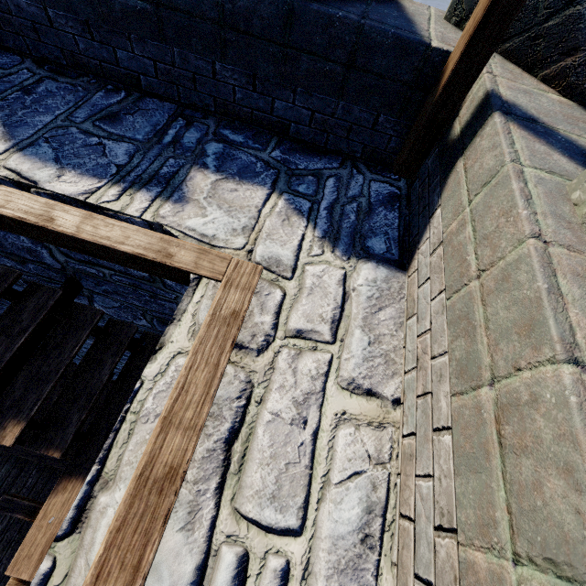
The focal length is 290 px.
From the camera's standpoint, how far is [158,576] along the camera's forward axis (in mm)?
1228

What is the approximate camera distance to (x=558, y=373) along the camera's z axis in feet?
2.88

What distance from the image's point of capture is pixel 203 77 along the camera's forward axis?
8.68ft

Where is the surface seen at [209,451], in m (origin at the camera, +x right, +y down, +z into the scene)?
(-0.42, 0.80, 1.48)

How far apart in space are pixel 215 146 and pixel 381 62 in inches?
59.9

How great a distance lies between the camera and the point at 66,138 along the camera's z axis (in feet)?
7.95

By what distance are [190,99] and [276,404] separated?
2909 mm

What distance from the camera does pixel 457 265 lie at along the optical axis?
1.61 metres

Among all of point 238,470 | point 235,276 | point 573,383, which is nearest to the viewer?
point 573,383

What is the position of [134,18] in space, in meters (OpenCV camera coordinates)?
(-1.30, -2.24, 2.39)

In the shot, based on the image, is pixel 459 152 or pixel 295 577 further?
pixel 459 152

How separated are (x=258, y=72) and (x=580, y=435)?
3.03m

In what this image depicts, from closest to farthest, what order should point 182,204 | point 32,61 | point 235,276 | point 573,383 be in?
point 573,383 < point 235,276 < point 182,204 < point 32,61

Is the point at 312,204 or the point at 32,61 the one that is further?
the point at 32,61

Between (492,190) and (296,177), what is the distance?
163 cm

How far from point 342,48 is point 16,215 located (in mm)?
2606

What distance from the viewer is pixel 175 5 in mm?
2256

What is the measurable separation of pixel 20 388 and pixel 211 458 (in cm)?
245

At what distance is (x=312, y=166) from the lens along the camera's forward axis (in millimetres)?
2803

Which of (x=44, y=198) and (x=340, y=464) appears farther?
(x=44, y=198)

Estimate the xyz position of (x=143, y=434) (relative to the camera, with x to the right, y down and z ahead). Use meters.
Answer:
(-0.75, 0.71, 1.47)

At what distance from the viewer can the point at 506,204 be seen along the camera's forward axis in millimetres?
1349

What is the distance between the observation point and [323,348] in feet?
6.15
